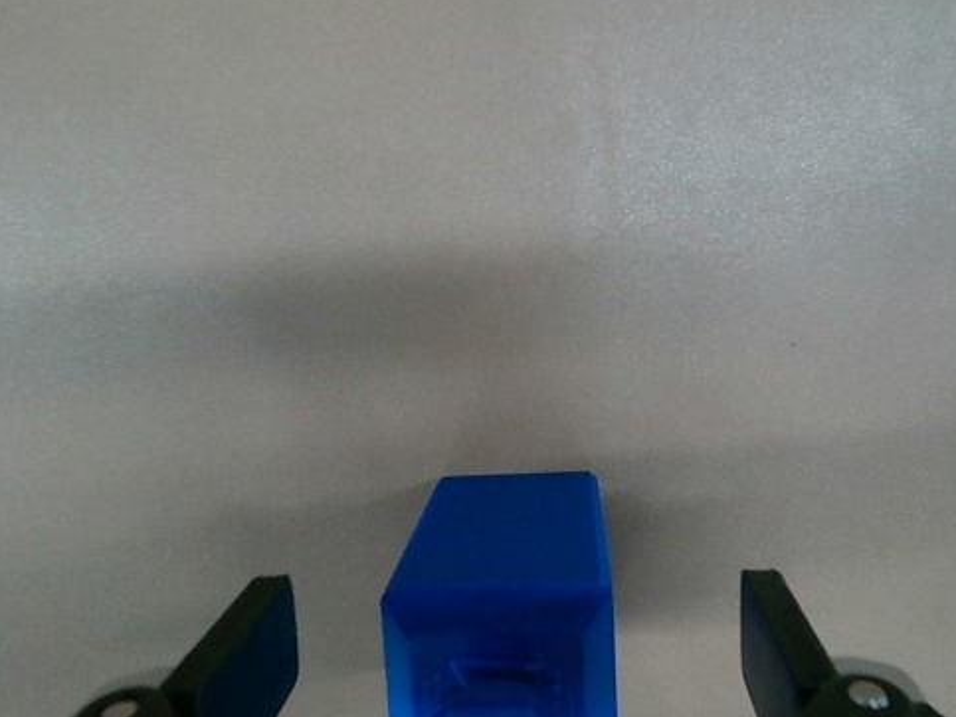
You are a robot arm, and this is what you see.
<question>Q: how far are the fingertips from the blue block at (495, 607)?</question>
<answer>roughly 1.1 centimetres</answer>
